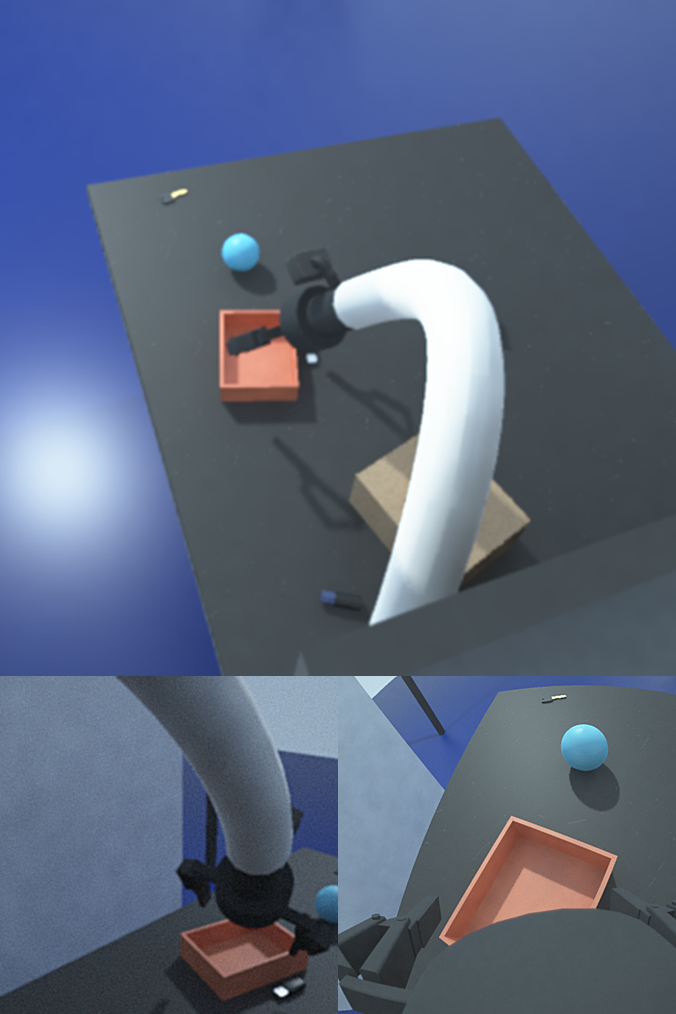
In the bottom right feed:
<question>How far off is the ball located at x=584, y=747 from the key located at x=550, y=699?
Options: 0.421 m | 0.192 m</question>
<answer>0.192 m</answer>
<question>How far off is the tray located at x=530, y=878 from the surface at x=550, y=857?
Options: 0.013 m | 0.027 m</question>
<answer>0.027 m</answer>
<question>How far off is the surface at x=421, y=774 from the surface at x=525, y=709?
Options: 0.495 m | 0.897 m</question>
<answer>0.495 m</answer>
